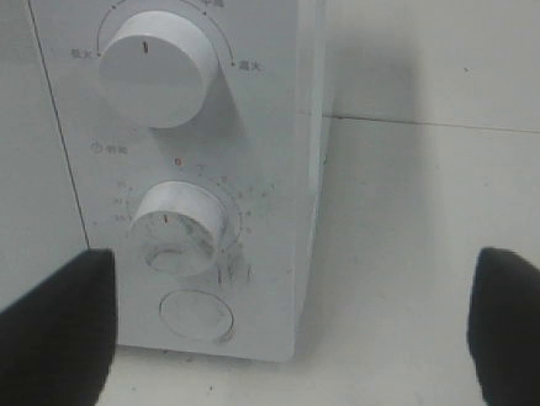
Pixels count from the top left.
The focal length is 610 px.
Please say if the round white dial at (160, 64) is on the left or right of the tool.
Left.
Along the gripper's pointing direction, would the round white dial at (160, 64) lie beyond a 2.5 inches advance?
Yes.
